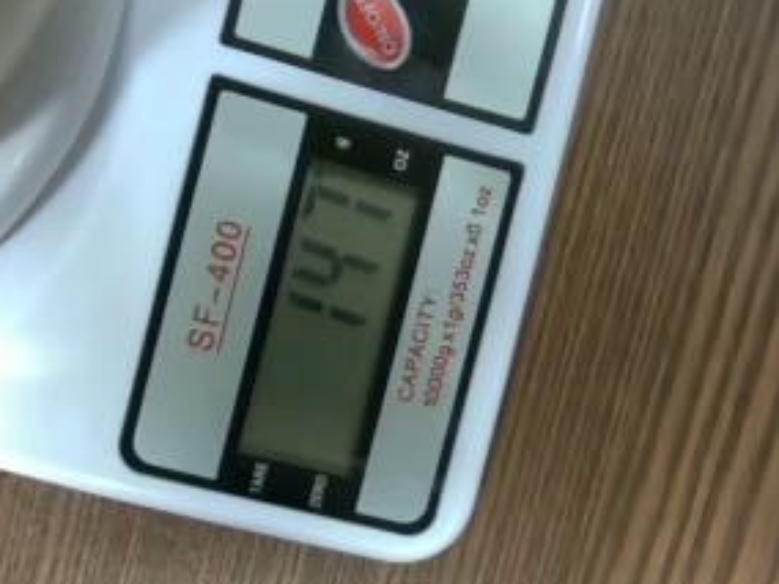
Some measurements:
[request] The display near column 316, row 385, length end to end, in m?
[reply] It's 0.051 meters long.
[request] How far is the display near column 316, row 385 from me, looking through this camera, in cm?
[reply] That's 15.4 centimeters.
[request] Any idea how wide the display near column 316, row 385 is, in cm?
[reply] I'd say 2.0 centimeters.
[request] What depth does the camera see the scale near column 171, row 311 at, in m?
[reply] Depth: 0.150 meters.
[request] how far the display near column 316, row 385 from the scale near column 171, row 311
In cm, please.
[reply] Roughly 2.7 centimeters.
